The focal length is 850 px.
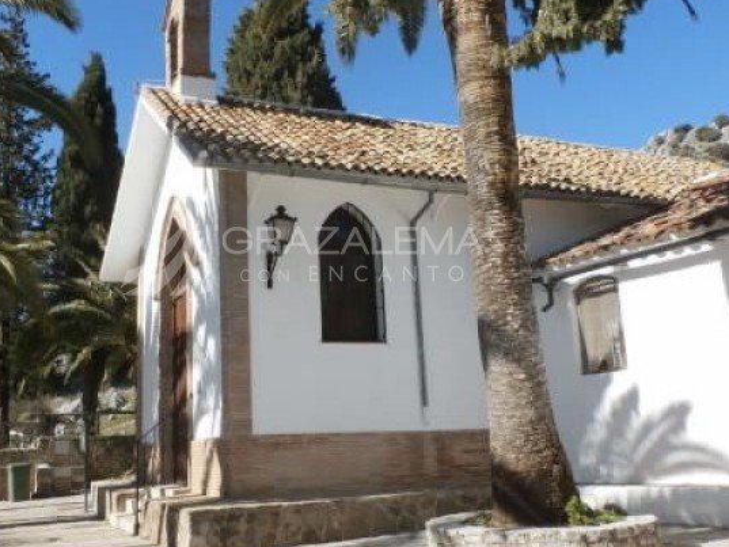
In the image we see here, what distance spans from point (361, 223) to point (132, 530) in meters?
5.31

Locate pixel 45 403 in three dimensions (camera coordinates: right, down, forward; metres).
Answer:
(-14.20, 5.81, 37.00)

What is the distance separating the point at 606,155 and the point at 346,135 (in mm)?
6340

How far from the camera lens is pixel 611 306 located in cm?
1157

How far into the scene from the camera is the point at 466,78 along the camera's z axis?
8.82m

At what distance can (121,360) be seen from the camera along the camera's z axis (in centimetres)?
2698

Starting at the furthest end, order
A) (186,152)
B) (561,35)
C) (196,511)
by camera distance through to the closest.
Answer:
1. (186,152)
2. (196,511)
3. (561,35)

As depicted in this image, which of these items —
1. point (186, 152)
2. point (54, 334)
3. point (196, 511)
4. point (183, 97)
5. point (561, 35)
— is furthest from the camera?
point (54, 334)

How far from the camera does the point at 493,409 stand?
8207 mm

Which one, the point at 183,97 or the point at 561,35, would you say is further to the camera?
the point at 183,97

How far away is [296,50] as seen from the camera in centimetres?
2894

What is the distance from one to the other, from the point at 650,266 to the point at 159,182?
8.53 meters

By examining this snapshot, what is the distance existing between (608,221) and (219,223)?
256 inches

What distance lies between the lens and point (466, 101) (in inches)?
346

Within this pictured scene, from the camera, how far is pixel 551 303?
12283mm

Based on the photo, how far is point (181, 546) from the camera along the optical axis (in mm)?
9102

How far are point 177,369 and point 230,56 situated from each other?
19880mm

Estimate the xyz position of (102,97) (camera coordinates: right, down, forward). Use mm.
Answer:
(-10750, -7248, 34013)

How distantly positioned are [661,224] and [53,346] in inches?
830

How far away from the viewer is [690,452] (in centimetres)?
1036

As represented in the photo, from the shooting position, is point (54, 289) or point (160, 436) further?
point (54, 289)

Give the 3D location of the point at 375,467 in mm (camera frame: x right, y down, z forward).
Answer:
(134, 2534, 11187)
